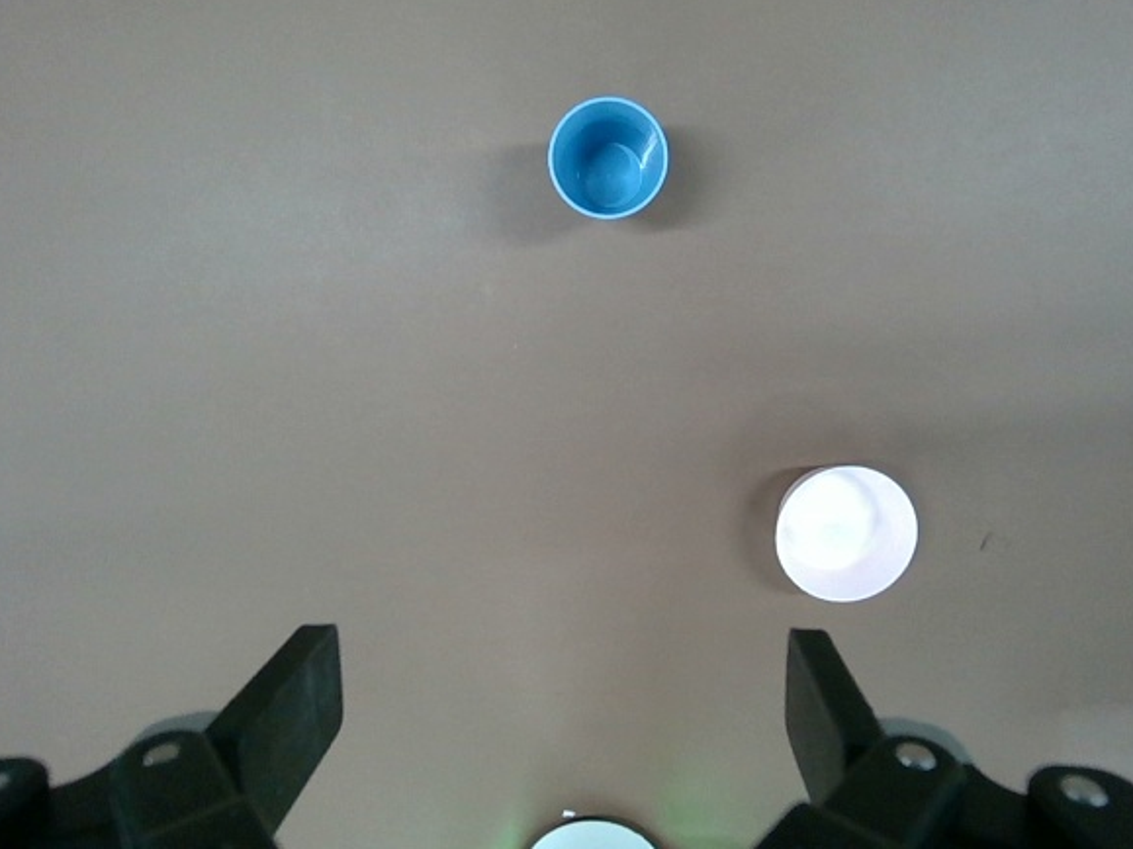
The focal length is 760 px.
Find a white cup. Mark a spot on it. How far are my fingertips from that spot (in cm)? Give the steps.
Where the fingertips would meet: at (563, 674), depth ~ 16.4 cm
White cup: at (846, 533), depth ~ 66.8 cm
Ahead = object depth - fingertip depth = 66.8 - 16.4 = 50.4 cm
Right of the fingertips ~ 21.8 cm
Down from the fingertips ~ 6.6 cm
Total distance = sqrt(ahead**2 + right**2 + down**2) = sqrt(50.4**2 + 21.8**2 + 6.6**2) = 55.3 cm
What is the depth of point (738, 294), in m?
0.64
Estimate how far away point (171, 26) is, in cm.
61.0
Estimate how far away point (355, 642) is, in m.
0.69
